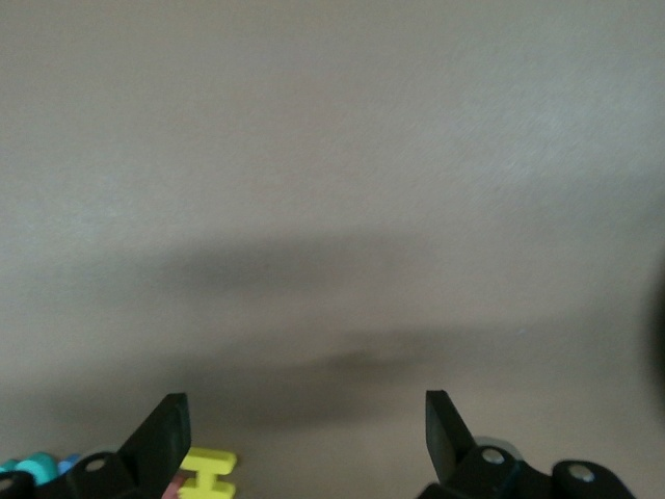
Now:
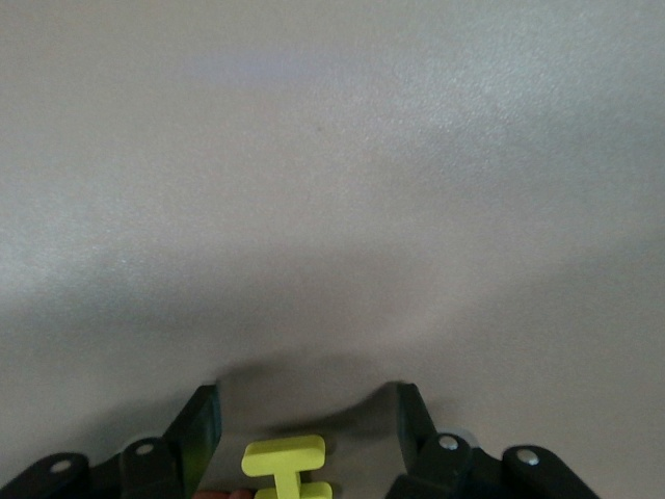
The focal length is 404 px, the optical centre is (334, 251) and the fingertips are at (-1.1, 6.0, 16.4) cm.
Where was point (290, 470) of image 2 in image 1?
[210, 470]
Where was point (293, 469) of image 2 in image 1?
[211, 470]
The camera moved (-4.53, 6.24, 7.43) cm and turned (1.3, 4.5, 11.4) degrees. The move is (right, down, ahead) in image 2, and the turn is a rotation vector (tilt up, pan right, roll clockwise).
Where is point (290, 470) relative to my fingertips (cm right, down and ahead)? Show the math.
Match in image 1: (210, 470)
Lens distortion: small
With the camera's turn undone = (210, 470) rotated by (-1.3, -4.5, -11.4) degrees = (222, 512)
Shift in x = 222 - 290 = -68 px
Pixels from centre = 222 - 334 = -112 px
Depth = (focal length · move right - pixels from centre · move ahead) / shift = (404 · (-4.53) - (-112) · 7.43) / (-68) = (-1830.12 - (-832.16)) / (-68) = -997.96 / (-68) = 14.7 cm
Right of the camera = (x - centre x) · depth / focal length = (290 - 334) · 14.7 / 404 = -1.6 cm
Down from the camera = (y - centre y) · depth / focal length = (470 - 251) · 14.7 / 404 = 8.0 cm
Offset = (right, down, depth) - fingertips = (-1.6, 8.0, 14.7) - (-1.1, 6.0, 16.4) = (-0.5, 2.0, -1.7) cm
Between the fingers? no
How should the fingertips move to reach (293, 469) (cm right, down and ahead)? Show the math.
Match in image 1: (211, 470)
Lens distortion: small
With the camera's turn undone = (211, 470) rotated by (-1.3, -4.5, -11.4) degrees = (223, 511)
Shift in x = 223 - 293 = -70 px
Pixels from centre = 223 - 334 = -111 px
Depth = (focal length · move right - pixels from centre · move ahead) / shift = (404 · (-4.53) - (-111) · 7.43) / (-70) = (-1830.12 - (-824.73)) / (-70) = -1005.39 / (-70) = 14.4 cm
Right of the camera = (x - centre x) · depth / focal length = (293 - 334) · 14.4 / 404 = -1.5 cm
Down from the camera = (y - centre y) · depth / focal length = (469 - 251) · 14.4 / 404 = 7.8 cm
Offset = (right, down, depth) - fingertips = (-1.5, 7.8, 14.4) - (-1.1, 6.0, 16.4) = (-0.4, 1.8, -2.0) cm
Between the fingers? maybe
